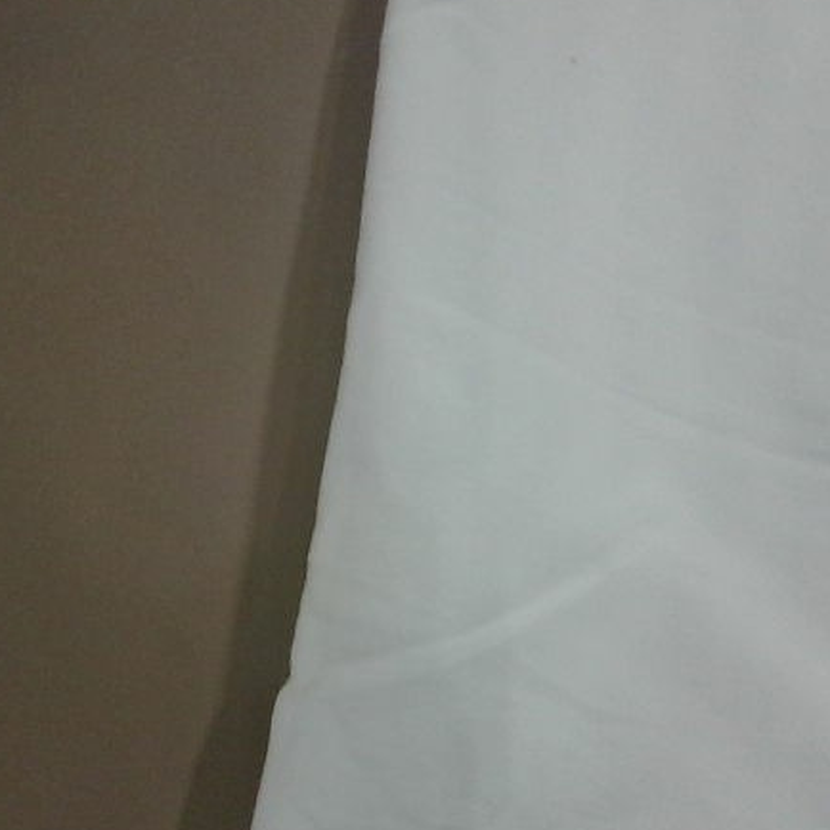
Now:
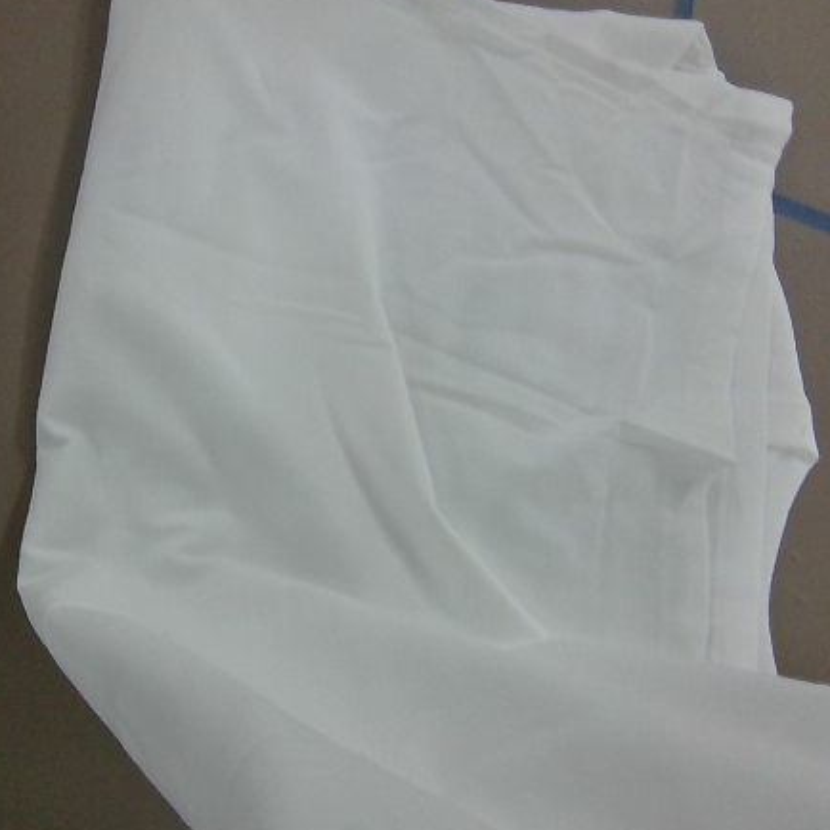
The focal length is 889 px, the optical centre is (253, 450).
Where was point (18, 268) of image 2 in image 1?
[294, 139]
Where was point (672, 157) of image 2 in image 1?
out of view
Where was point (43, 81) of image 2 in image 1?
out of view
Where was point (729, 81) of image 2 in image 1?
out of view
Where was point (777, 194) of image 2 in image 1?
out of view
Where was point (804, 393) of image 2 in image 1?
out of view
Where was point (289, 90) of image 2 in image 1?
out of view
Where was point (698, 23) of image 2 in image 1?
out of view
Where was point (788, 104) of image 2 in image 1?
out of view
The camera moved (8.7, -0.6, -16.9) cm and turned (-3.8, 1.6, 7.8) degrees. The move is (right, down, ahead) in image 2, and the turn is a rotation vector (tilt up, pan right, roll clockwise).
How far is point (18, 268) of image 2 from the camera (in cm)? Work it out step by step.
Same point in image 1: (294, 139)
Lens distortion: small
Without the rotation = (294, 139) rotated by (3.8, -1.6, -7.8) degrees = (222, 70)
Shift in x = 222 − 18 = 204 px
Pixels from centre = 222 − 253 = -31 px
Depth = (focal length × move right − pixels from centre × move ahead) ÷ shift = (889 × 8.7 − (-31) × (-16.9)) ÷ 204 = (7734.3 − 523.9) ÷ 204 = 7210.4 ÷ 204 = 35.3 cm
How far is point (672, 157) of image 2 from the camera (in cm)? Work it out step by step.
Same point in image 1: out of view, so can't triangulate
Depth by eye ≈ 42.7 cm
